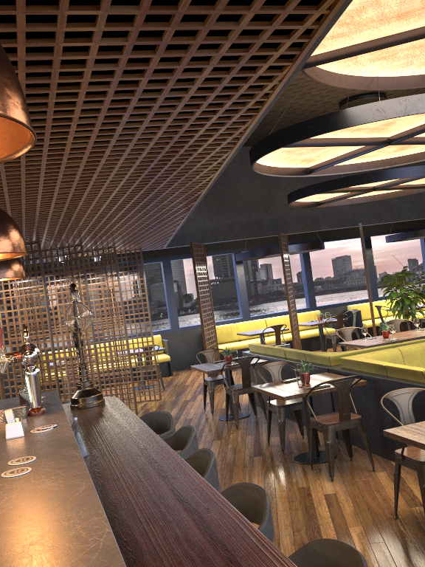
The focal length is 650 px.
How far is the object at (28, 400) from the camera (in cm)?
340.1
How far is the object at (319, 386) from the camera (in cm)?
639.9
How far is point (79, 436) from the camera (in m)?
3.374
